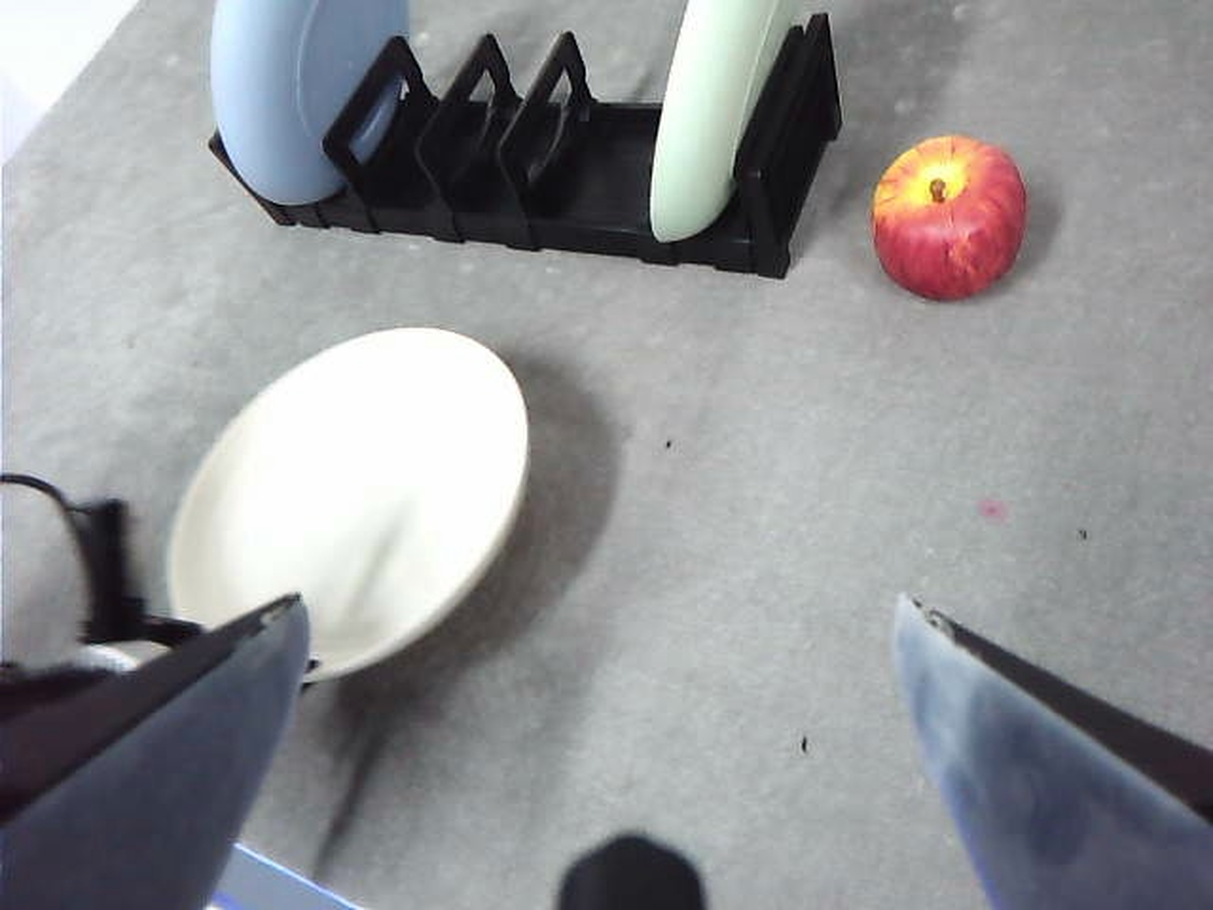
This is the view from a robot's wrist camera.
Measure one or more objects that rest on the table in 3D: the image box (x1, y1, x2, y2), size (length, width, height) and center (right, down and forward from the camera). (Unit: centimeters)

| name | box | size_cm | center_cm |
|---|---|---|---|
| red apple | [872, 135, 1027, 300] | [6.5, 5.5, 6.5] | [16.6, -10.7, 41.5] |

